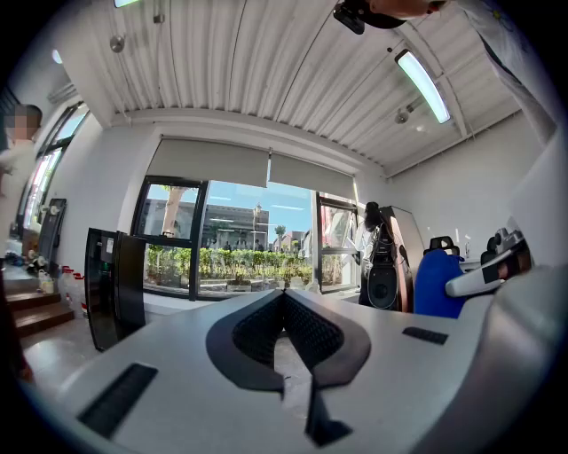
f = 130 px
Prompt: Guess how far the spot at column 286, row 282 is from the lens.
Response: 186 cm

Prompt: Compare the depth of the spot at column 279, row 285 and the spot at column 349, row 283; which is closer to the camera?
Response: The spot at column 279, row 285

Prompt: Estimate the distance from the camera to the spot at column 335, row 276.
Response: 219 cm

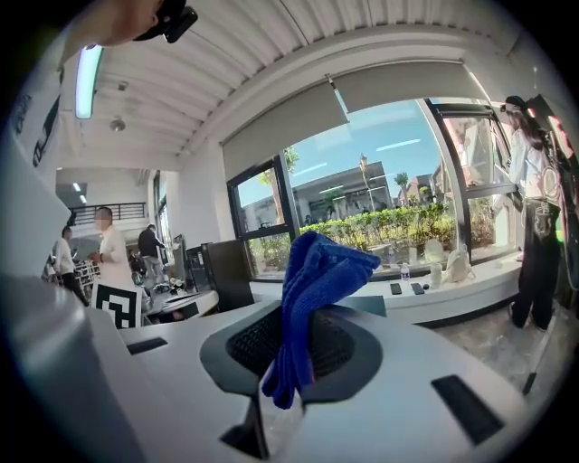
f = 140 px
Prompt: Guess how far the spot at column 377, row 204 is from the lens.
Response: 112 cm

Prompt: Compare the depth of the spot at column 255, row 290 and the spot at column 365, row 248; which is closer to the camera?
Response: The spot at column 365, row 248

Prompt: Estimate the distance from the camera to the spot at column 365, row 174.
Response: 112 cm

